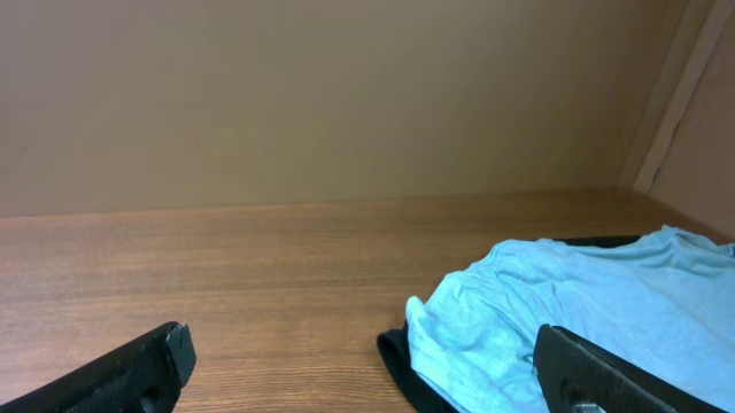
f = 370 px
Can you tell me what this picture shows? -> A crumpled light blue cloth with some black material beneath it lies on a brown wood-grain surface in front of a plain tan wall, with two dark gripper fingers at the bottom edge.
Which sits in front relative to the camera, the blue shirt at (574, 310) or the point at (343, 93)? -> blue shirt
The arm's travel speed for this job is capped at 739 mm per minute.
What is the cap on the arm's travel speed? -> The travel speed is capped at 739 mm per minute.
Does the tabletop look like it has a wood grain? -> Yes, it does.
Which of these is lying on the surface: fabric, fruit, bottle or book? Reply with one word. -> Fabric
